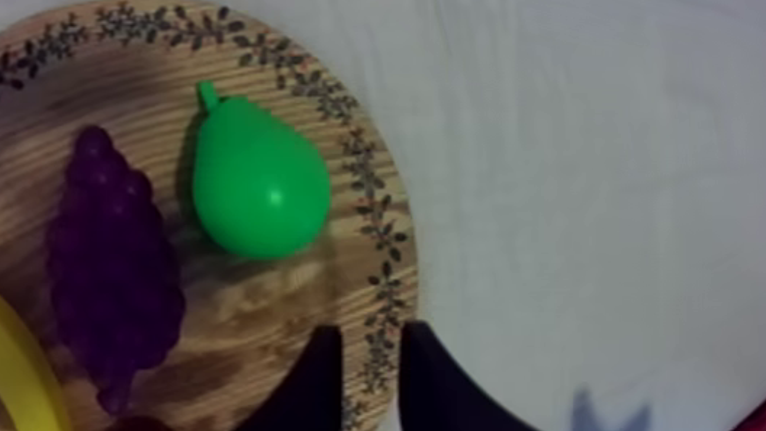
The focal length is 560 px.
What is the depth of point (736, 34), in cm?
55.2
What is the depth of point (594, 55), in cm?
43.9
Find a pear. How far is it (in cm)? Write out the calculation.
Location: (257, 189)
Opposite edges: (256, 259), (267, 111)
Size in the image = √((267 − 256)² + (259 − 111)²) = 148 px
True size ≈ 7.6 cm
Depth = focal length × true size / size in the image = 560 × 7.6 / 148 = 28.8 cm
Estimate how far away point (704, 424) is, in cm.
54.2
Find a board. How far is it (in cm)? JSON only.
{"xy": [377, 240], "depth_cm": 35.0}
